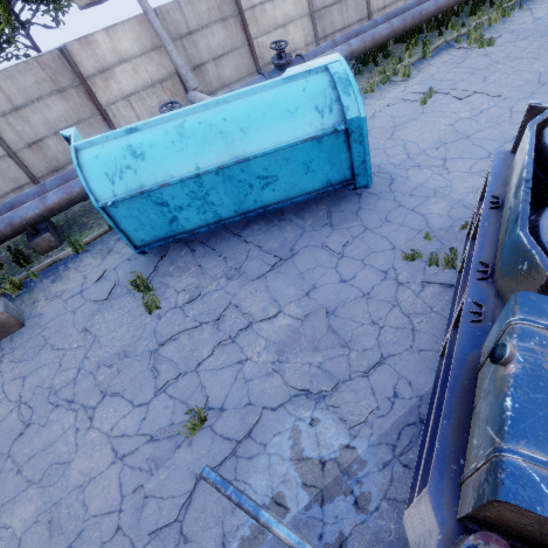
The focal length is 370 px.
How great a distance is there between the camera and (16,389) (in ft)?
25.6

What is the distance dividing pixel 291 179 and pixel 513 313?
20.4 ft

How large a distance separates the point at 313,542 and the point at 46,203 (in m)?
10.3

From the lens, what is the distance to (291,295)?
7270 mm

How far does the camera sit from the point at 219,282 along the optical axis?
27.0 feet

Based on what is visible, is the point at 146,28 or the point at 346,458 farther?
the point at 146,28

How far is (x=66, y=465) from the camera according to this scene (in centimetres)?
627

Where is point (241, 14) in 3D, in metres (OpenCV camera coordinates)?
(-1.05, -9.04, 13.45)

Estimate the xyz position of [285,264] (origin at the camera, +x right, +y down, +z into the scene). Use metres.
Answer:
(0.29, -0.19, 7.98)

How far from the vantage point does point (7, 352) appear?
8690 millimetres

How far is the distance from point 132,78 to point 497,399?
556 inches

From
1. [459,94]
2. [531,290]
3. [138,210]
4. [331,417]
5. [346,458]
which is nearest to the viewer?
[531,290]

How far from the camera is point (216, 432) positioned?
5.79m

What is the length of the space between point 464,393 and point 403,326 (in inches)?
127

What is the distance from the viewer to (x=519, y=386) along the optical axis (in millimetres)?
2012

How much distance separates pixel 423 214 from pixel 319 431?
5038mm

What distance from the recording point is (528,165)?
3549 mm

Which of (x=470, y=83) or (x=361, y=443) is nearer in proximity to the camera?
(x=361, y=443)

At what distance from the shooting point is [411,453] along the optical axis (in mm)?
4703

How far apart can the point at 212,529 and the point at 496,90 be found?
12.6 m

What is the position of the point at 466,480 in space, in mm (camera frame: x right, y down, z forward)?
(1277, 1365, 2309)

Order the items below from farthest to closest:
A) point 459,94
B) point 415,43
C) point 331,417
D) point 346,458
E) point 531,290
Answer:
point 415,43
point 459,94
point 331,417
point 346,458
point 531,290

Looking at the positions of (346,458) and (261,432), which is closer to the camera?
(346,458)
